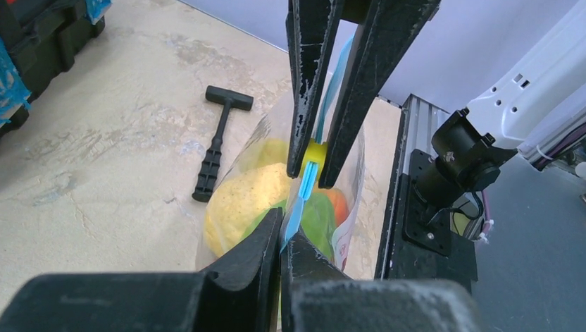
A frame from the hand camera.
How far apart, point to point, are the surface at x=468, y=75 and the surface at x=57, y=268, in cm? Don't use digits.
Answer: Seventy-three centimetres
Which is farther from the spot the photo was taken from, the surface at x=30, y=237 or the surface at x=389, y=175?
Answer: The surface at x=389, y=175
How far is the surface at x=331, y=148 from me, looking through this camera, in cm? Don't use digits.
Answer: Eleven centimetres
